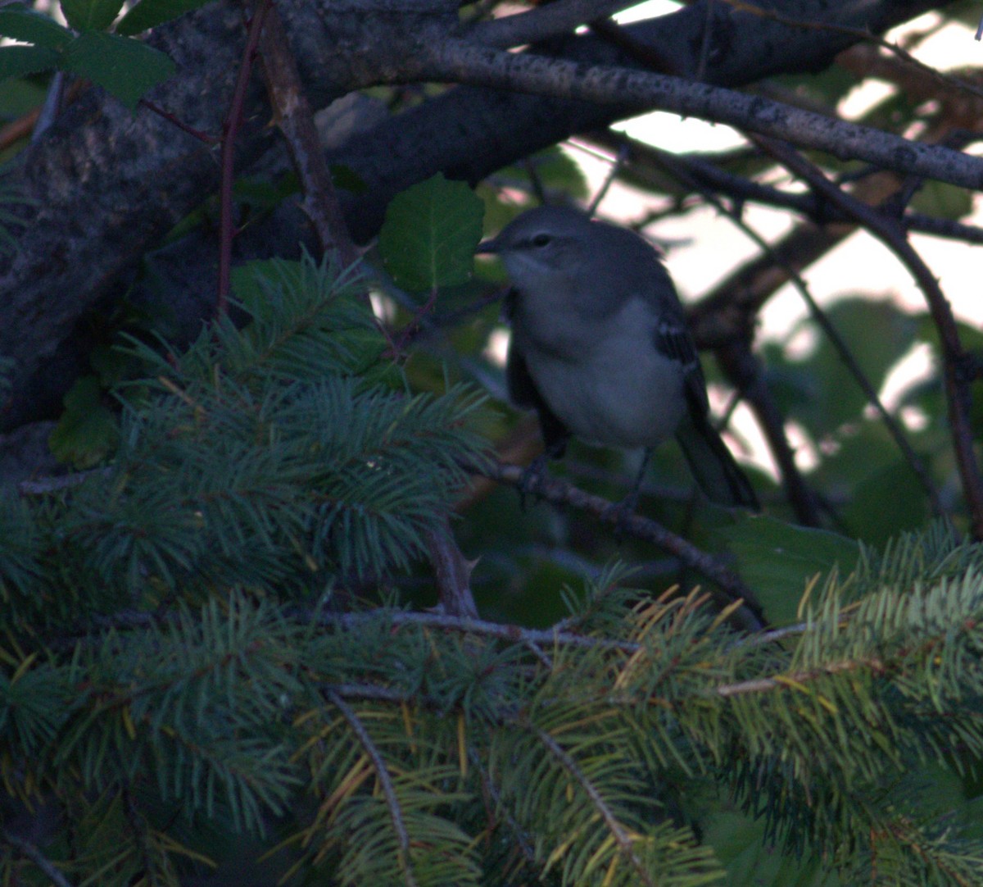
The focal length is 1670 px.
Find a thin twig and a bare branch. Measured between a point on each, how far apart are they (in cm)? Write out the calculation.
Thin twig: at (844, 357), depth ≈ 65.7 cm
Bare branch: at (642, 532), depth ≈ 63.9 cm
Gap in the image plane ≈ 10.6 cm
Depth gap = 65.7 - 63.9 = 1.8 cm
Distance = sqrt(gap in the image plane^2 + depth gap^2) = sqrt(10.6^2 + 1.8^2) = 10.8 cm
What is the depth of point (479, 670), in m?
0.398
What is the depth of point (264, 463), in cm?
40.6
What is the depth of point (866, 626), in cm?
39.4
